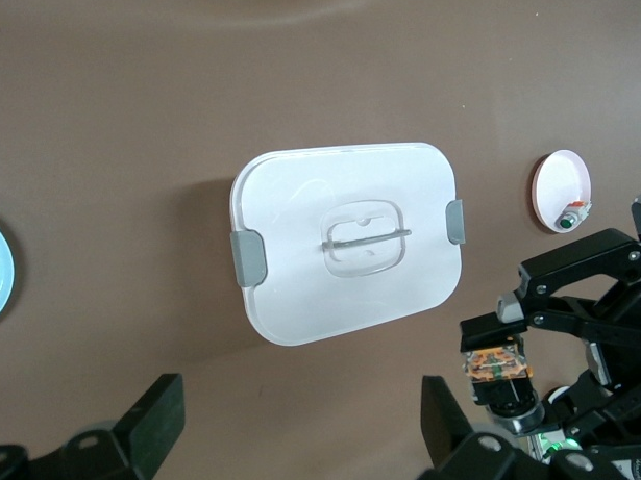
Find the distance between point column 70, row 277 and the camera. In metres, please. Roughly is fine. -> Close to 0.53 metres.
Find the distance between point column 139, row 414 and the camera. In metres, please. Roughly is fine. -> Close to 0.12 metres.
Find the distance between point column 196, row 61 and the camera. In metres, please. Roughly is fine. -> Close to 0.58 metres.
Find the distance between point column 327, row 284 and the camera. In metres, please. Roughly is fine. -> Close to 0.51 metres.
Find the distance between point column 493, row 173 and the camera. In metres, please. Roughly is fine. -> Close to 0.82 metres.
Find the distance between point column 93, row 318 and the camera. In metres, please. Roughly is fine. -> Close to 0.54 metres.
camera to point column 573, row 403 distance pls
In metres, please. Roughly is fine. -> It's 0.24 metres away.
how far is point column 493, row 173 from point column 93, row 318 in real life
In metres, please. Roughly is fine. -> Best guess: 0.76 metres.
